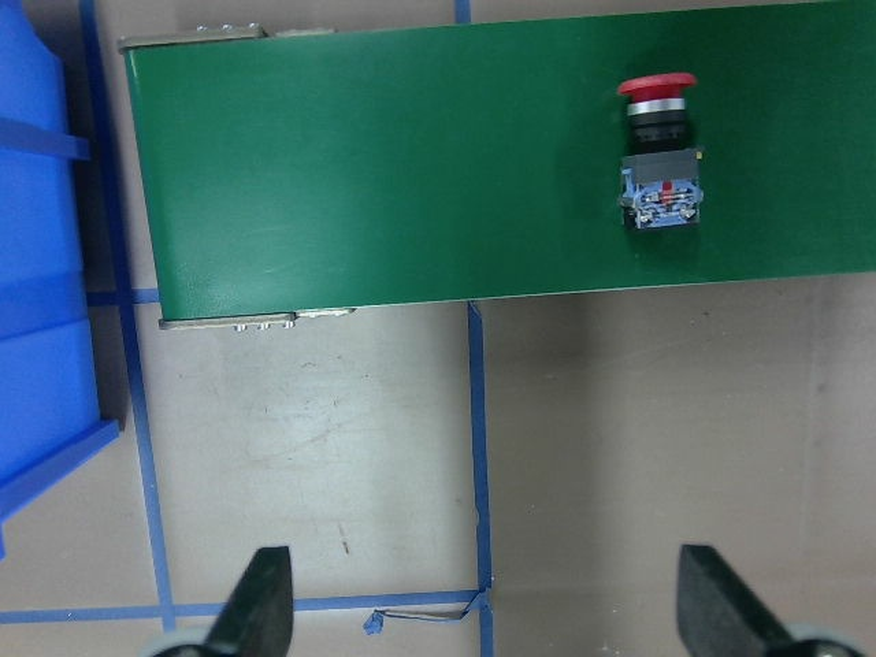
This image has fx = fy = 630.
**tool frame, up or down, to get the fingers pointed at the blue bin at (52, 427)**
Down

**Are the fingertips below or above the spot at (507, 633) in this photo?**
Above

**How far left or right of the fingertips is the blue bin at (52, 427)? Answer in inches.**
Left by 9.7 in

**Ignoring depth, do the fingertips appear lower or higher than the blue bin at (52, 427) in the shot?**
Lower

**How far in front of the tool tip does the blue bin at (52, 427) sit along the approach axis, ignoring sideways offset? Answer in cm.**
21.9 cm

